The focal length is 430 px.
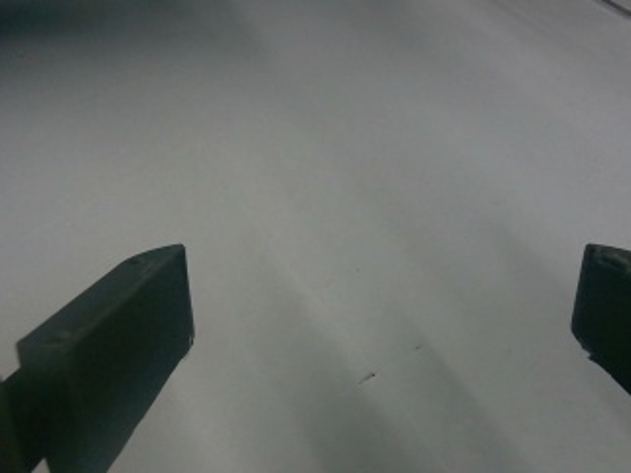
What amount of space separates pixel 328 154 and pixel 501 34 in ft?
0.367

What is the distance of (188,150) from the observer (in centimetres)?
18.7

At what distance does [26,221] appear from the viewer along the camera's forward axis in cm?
17.7

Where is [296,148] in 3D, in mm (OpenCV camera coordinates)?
(-8, -37, 182)

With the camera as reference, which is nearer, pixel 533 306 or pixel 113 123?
pixel 533 306

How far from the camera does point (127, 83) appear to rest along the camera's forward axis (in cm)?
21.0

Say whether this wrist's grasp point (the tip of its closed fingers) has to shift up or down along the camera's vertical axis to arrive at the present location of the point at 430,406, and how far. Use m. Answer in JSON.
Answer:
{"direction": "down", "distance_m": 0.046}

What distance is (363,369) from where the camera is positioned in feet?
0.449

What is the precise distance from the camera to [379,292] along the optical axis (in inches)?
5.85

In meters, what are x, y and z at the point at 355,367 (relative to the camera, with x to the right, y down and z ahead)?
(0.013, 0.042, 0.137)

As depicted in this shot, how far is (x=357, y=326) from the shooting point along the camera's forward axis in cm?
14.4

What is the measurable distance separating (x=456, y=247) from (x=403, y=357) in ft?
0.149

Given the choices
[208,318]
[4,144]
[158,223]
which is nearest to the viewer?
[208,318]

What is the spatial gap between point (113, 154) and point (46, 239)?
44 mm

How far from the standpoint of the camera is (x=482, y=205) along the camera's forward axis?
0.161 meters

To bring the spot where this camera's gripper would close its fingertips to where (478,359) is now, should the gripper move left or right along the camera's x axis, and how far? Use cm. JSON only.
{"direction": "right", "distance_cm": 3.6}

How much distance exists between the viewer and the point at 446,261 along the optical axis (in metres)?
0.151

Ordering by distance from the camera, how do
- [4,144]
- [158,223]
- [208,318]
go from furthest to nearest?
[4,144]
[158,223]
[208,318]

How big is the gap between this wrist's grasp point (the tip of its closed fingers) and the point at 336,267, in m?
0.044

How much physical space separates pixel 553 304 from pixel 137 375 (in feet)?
0.423

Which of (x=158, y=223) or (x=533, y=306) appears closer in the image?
(x=533, y=306)

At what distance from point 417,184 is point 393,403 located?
83 mm

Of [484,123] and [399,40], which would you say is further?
[399,40]

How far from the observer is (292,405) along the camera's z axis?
134mm

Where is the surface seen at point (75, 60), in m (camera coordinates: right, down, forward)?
(-0.120, -0.089, 0.222)

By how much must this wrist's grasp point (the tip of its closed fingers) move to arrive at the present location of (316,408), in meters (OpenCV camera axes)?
(-0.016, 0.047, 0.021)

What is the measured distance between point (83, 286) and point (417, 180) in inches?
5.15
